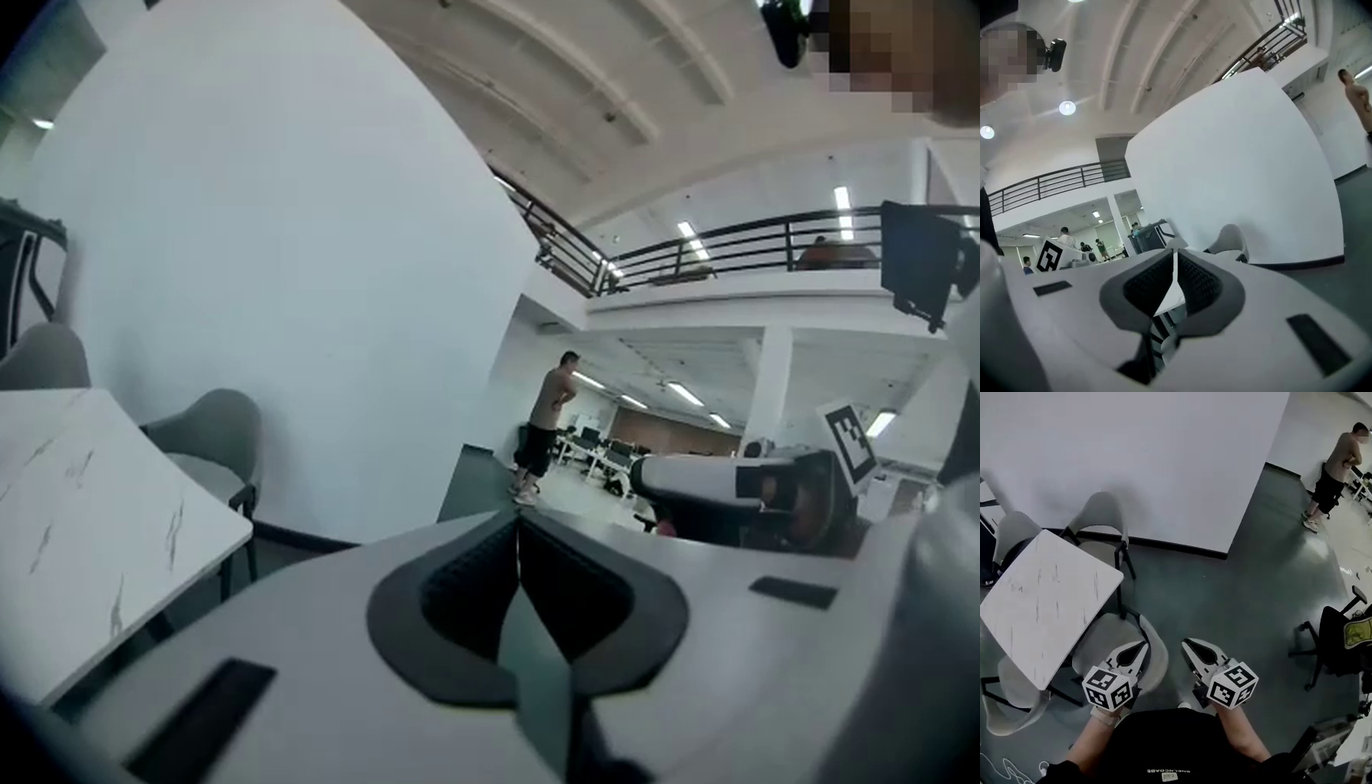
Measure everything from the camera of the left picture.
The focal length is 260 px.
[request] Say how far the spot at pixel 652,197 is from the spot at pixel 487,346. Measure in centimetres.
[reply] They're about 420.4 cm apart.
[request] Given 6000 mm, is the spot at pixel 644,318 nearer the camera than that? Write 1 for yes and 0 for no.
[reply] 1
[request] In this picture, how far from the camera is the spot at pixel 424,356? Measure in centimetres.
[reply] Estimated at 126.4 cm.
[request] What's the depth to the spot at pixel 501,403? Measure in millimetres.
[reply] It's about 4488 mm away.
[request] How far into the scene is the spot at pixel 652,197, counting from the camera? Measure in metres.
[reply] The spot at pixel 652,197 sits about 3.085 m away.
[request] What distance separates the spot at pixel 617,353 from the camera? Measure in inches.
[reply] It's 158.4 in away.
